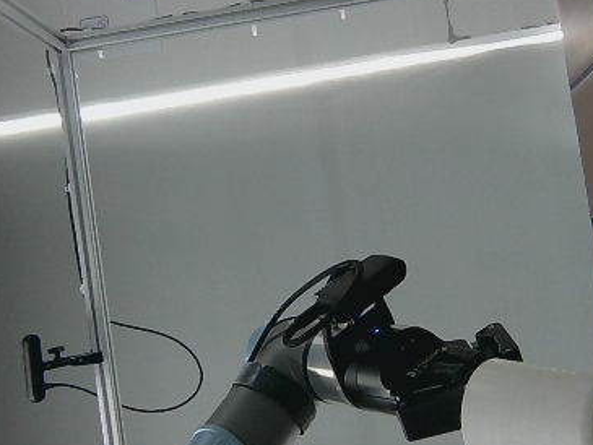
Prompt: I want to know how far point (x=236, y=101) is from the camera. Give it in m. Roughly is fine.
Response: Around 2.7 m

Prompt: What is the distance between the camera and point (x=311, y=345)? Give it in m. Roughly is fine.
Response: Around 0.7 m

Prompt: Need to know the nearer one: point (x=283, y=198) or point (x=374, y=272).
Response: Point (x=374, y=272)

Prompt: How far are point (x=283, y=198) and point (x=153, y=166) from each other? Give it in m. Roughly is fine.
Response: Around 0.5 m

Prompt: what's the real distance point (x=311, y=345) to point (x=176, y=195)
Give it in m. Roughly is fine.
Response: Around 2.1 m

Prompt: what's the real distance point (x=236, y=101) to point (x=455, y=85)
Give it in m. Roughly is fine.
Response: Around 0.8 m

